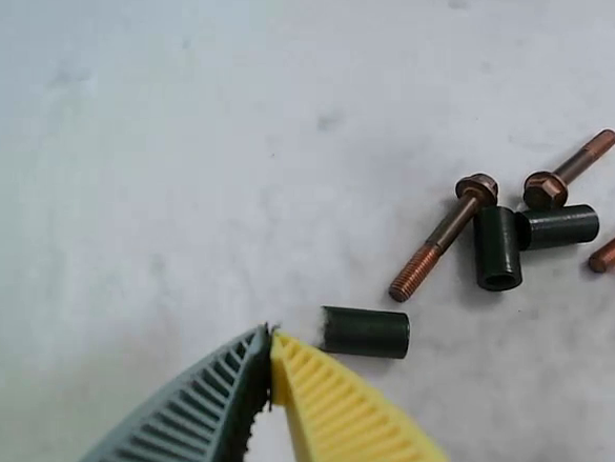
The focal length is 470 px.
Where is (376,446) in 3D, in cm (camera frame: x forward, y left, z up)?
(8.5, -1.2, -3.9)

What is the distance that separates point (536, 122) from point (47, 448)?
270 mm

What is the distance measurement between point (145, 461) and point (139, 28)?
272 millimetres

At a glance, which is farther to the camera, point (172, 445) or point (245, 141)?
point (245, 141)

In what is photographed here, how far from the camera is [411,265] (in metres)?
0.20

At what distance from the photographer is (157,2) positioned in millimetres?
299

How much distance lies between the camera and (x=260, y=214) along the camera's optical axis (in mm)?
220

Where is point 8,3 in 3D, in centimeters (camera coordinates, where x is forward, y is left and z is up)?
(29.2, 18.5, 14.1)

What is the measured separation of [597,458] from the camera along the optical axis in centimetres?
17.2

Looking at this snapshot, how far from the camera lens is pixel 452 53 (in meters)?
0.29

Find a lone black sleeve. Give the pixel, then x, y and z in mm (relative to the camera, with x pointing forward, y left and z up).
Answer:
(364, 332), at (177, -21, -38)

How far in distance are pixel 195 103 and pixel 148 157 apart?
0.138 ft

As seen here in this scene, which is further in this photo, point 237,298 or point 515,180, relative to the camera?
point 515,180

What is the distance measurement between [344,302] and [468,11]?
0.729ft

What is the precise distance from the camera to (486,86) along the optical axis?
272 millimetres

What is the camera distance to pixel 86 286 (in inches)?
7.73

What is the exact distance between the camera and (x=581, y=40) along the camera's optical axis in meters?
0.30
